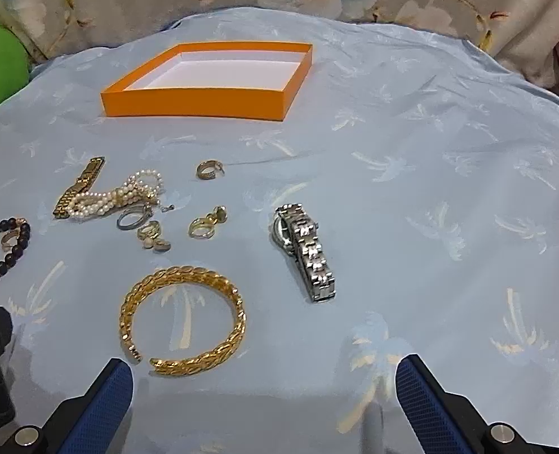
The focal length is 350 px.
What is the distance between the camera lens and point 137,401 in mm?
121

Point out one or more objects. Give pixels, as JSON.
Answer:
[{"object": "gold cuff bangle", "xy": [182, 320]}]

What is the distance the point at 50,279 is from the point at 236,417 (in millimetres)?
136

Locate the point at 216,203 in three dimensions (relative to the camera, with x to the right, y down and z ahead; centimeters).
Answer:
(-4.0, -1.6, 22.2)

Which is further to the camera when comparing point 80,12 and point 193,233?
point 80,12

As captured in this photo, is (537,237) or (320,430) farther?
(537,237)

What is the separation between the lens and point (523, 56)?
0.50 m

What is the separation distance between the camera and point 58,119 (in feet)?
1.18

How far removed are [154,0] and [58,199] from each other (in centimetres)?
51.2

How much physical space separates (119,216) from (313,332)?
5.72 inches

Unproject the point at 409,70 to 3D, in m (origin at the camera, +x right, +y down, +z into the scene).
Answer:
(0.186, -0.228, 0.441)

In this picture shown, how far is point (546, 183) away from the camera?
0.901 feet

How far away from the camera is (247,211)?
0.21m

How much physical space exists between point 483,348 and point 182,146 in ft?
0.86

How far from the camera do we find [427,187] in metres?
0.24

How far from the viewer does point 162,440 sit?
10.9 cm

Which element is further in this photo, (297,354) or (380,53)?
(380,53)

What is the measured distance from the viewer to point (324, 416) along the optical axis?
0.12 m
